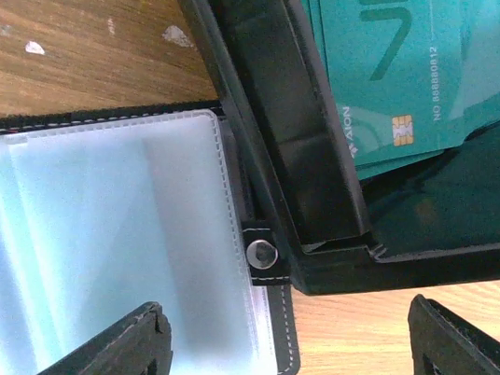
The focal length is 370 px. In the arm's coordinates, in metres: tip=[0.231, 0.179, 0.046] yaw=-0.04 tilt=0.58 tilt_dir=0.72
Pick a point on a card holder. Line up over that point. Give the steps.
Card holder: pixel (116, 215)
Spot straight below the gripper: (256, 293)
Gap right in the picture ≈ -0.040 m
Gap up in the picture ≈ 0.028 m
Picture right, in the arm's axes = (cos(yaw), sin(yaw)) = (cos(-0.04), sin(-0.04)) = (0.999, -0.040)
Picture up, in the arm's axes = (-sin(yaw), cos(yaw)) = (0.040, 0.999)
Move = gap right × picture right + gap up × picture up = -0.040 × (0.999, -0.040) + 0.028 × (0.040, 0.999) = (-0.039, 0.030) m
New position = tip + move = (0.231, 0.179) + (-0.039, 0.030) = (0.192, 0.209) m
Distance to move = √((-0.039)² + 0.030²) = 0.049 m
Lined up already (within 0.02 m)? 0.049 ≥ 0.02, so no
